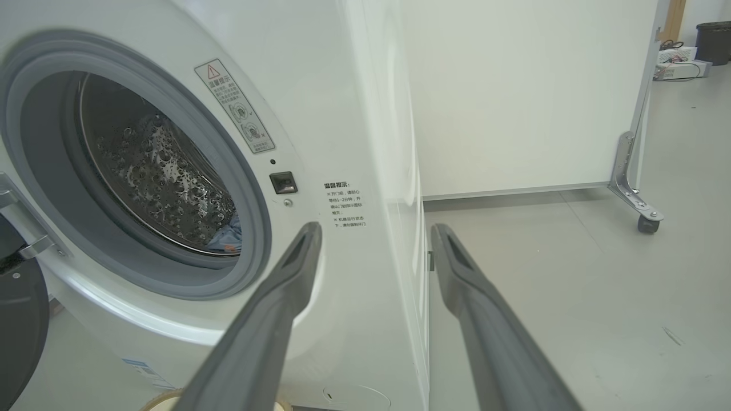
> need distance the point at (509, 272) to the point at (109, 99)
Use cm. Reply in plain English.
Roughly 82.5 cm.
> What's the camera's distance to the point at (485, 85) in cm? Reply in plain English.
Around 67.9 cm.
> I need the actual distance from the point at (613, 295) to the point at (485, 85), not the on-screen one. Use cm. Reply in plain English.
I'd say 53.8 cm.
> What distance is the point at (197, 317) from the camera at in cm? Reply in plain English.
The depth is 39.0 cm.
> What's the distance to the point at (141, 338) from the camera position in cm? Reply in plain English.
Depth: 41.8 cm.
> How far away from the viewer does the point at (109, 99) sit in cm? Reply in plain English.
Approximately 39.5 cm.
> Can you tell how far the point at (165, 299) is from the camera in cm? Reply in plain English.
Estimated at 38.3 cm.
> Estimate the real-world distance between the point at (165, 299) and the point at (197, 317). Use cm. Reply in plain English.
Somewhere around 4.8 cm.
